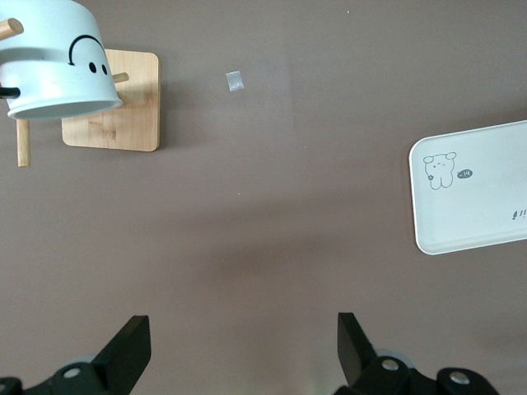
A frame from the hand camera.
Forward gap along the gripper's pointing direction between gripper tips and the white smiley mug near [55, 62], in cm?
11.1 cm.
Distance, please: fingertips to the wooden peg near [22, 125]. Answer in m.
0.310 m.
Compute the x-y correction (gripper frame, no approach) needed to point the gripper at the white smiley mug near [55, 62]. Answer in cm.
Left: 16.3 cm, then up: 16.8 cm.
